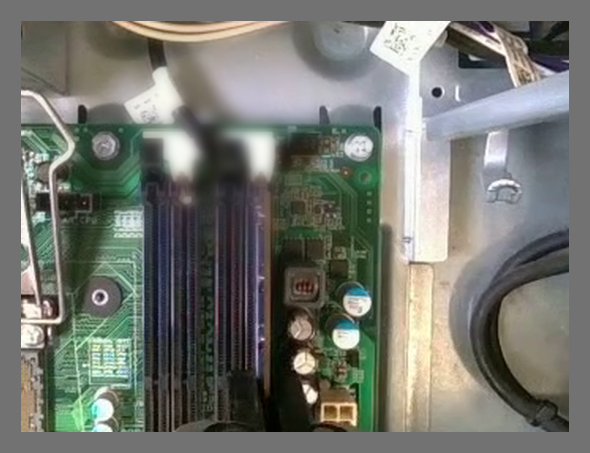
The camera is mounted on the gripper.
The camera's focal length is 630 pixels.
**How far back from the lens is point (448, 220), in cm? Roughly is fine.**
19

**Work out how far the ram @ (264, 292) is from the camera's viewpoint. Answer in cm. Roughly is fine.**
16

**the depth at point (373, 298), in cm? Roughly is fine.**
18

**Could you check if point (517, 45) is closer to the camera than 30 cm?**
Yes

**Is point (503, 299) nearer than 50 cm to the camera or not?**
Yes

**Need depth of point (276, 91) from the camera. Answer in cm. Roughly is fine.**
19

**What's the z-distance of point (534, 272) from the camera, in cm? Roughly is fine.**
19

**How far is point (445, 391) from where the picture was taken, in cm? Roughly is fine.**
20

